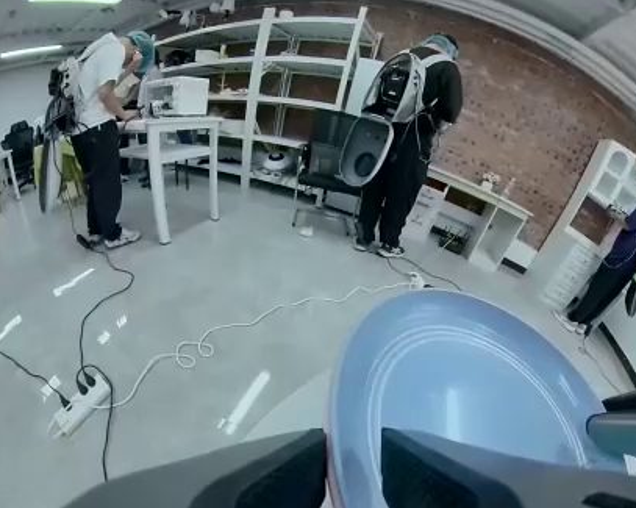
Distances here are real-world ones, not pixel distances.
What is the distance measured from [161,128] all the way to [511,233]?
9.237 ft

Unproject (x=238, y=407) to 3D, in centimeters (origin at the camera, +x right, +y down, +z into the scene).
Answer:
(-27.8, 48.3, 65.5)

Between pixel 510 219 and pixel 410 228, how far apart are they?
1.030 m

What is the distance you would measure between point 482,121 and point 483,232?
1.186 meters

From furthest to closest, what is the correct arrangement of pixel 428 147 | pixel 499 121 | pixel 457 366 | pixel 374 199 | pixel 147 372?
1. pixel 499 121
2. pixel 374 199
3. pixel 428 147
4. pixel 147 372
5. pixel 457 366

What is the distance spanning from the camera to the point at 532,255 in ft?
6.956

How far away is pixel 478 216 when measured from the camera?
7.336ft

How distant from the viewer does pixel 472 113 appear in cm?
204.8

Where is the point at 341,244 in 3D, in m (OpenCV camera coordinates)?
(0.179, -0.076, 1.845)

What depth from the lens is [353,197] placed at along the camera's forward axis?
2402mm

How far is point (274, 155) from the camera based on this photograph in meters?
2.663

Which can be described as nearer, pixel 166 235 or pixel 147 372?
pixel 147 372

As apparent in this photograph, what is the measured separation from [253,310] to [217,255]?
1.802 ft

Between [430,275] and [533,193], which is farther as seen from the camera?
[533,193]

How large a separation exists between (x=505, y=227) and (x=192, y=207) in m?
2.975

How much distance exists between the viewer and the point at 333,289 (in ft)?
4.302

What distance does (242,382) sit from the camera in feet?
2.424

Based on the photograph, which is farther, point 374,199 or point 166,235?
point 374,199

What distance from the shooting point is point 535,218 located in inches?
79.86

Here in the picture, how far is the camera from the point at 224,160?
308.2cm

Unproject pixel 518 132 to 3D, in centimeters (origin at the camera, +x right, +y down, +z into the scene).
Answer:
(194.5, -138.4, 188.6)

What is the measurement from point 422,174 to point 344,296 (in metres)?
0.966

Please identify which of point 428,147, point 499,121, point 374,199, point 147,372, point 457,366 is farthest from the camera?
point 499,121
